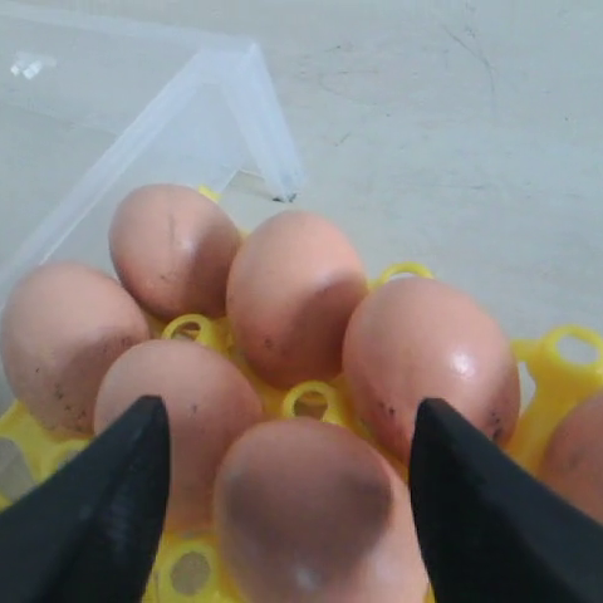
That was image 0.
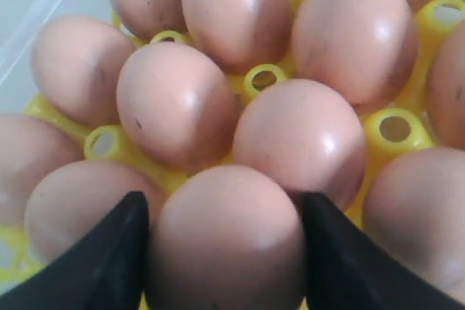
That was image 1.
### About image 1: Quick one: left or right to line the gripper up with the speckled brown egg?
left

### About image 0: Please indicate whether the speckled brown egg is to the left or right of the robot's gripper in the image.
left

